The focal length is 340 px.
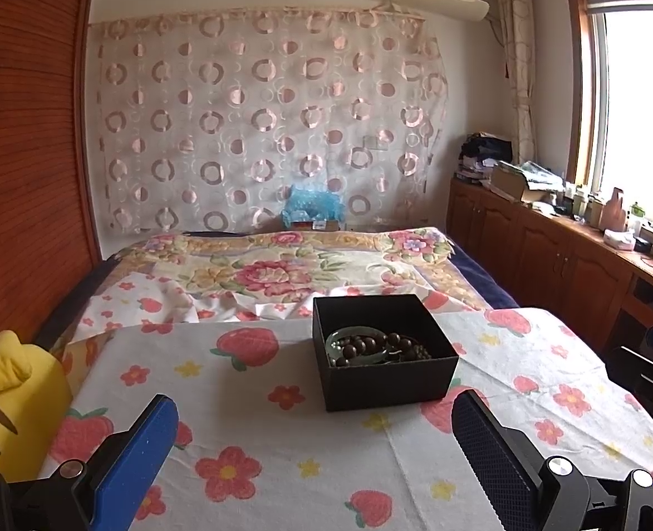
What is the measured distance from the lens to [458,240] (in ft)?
7.406

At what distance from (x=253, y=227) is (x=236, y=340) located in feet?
6.089

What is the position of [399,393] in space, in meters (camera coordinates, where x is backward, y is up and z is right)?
(-0.307, -0.121, 0.071)

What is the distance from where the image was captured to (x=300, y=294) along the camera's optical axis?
3.581 feet

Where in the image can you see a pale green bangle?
(344, 339)

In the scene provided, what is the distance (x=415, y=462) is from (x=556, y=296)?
151.4cm

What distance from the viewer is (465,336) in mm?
429

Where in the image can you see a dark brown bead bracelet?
(392,350)

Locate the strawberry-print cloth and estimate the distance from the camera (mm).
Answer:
[294,483], 231 mm

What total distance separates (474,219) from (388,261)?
3.398 feet

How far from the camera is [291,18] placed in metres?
1.711

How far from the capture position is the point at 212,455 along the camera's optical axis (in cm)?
24.9

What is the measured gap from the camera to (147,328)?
41.5 centimetres

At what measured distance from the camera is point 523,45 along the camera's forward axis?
1.615 m

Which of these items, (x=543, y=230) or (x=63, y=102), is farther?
(x=543, y=230)

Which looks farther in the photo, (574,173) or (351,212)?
(351,212)

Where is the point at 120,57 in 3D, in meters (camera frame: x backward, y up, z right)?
(-1.571, 1.354, -1.260)

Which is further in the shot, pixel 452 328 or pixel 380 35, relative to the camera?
pixel 380 35

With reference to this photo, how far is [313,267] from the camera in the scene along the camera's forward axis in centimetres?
129.3

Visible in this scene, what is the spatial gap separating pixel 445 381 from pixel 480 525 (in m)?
0.149
